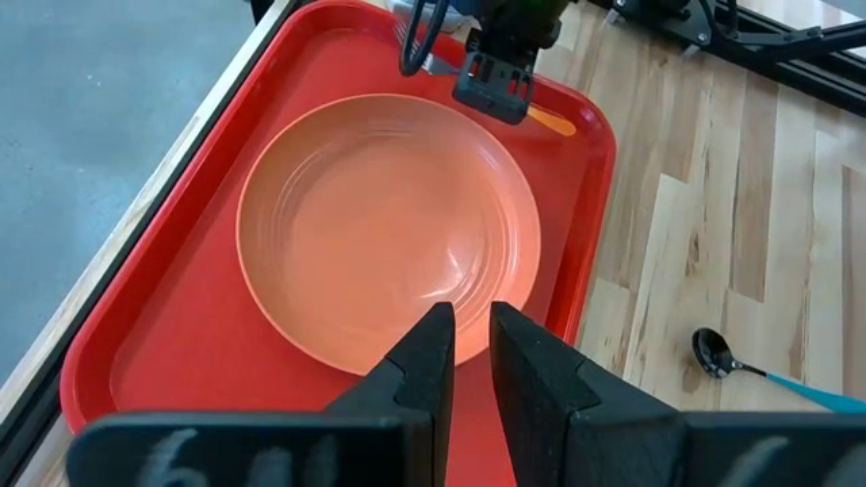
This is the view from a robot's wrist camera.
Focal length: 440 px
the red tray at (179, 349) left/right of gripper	left
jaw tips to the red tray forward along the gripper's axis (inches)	7.5
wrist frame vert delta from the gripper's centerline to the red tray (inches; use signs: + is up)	-5.2
